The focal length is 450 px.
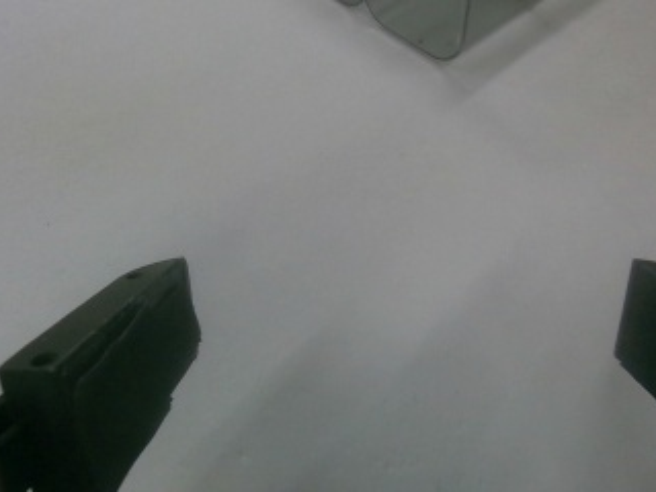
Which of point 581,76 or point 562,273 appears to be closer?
point 562,273

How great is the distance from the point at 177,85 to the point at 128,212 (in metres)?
0.069

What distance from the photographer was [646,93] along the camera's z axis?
171 millimetres

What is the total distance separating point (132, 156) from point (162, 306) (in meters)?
0.122

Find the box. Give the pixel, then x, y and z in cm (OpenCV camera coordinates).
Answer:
(437, 21), at (4.4, -9.1, 17.6)

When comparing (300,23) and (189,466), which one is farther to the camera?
(300,23)

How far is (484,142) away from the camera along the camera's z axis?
167mm

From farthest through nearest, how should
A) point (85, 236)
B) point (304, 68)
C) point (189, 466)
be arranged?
1. point (304, 68)
2. point (85, 236)
3. point (189, 466)

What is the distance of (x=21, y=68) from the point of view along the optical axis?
0.728 ft

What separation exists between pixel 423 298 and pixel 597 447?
62 millimetres

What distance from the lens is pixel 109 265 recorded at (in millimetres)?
159

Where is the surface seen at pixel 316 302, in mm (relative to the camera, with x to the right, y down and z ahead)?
(-3, 18, 143)

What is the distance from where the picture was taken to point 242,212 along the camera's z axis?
6.45 inches

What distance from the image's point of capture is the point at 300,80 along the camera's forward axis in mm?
196

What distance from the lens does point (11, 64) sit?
0.735ft

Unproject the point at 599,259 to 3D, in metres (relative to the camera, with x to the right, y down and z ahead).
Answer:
(0.088, 0.004, 0.138)

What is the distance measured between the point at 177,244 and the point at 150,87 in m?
0.088

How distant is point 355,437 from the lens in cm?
12.2
